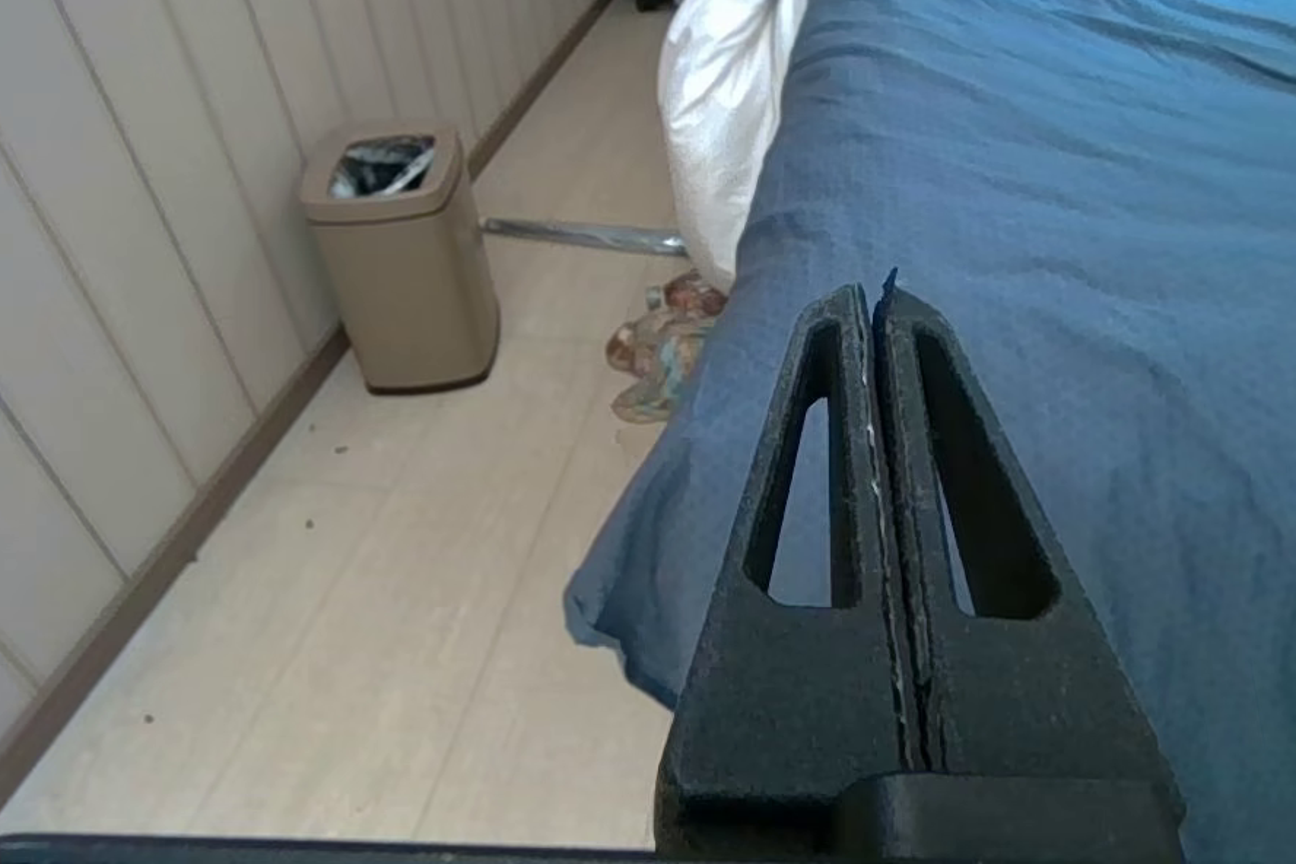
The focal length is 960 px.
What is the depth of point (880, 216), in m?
0.45
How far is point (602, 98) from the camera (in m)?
1.57
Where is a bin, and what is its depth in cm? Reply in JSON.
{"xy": [397, 238], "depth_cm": 95.1}
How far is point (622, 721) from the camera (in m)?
0.76
